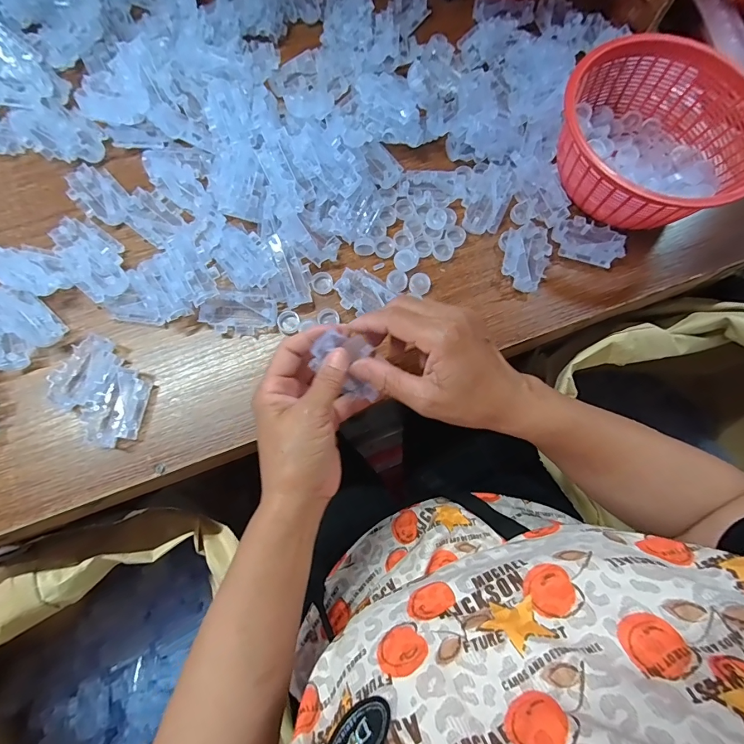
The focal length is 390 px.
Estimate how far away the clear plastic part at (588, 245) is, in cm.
39.0
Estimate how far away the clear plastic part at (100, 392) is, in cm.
34.1
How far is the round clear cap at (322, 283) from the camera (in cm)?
37.8
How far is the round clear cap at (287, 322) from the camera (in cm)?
36.7
